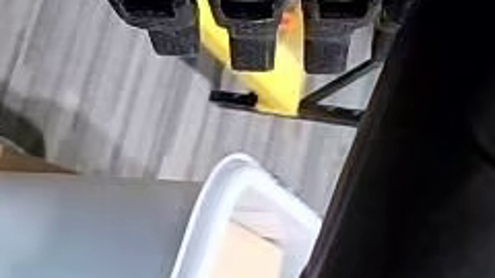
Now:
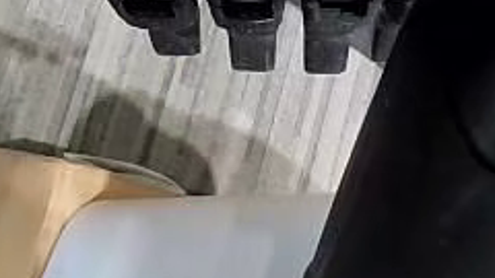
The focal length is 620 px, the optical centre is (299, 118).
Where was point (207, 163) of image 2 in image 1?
[41, 132]
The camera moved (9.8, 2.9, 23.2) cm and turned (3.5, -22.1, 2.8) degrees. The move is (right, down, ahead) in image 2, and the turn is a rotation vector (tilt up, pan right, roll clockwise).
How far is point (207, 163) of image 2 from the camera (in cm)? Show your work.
Match in image 1: (41, 132)
Lens distortion: small
Without the rotation = (41, 132) rotated by (-3.5, 22.1, -2.8) degrees = (295, 174)
Disparity in x = 295 − 207 = 88 px
Pixels from centre = 295 − 299 = -4 px
Depth = (focal length × move right − pixels from centre × move ahead) ÷ disparity = (620 × 9.8 − (-4) × 23.2) ÷ 88 = (6076 − (-92.8)) ÷ 88 = 6168.8 ÷ 88 = 70.1 cm
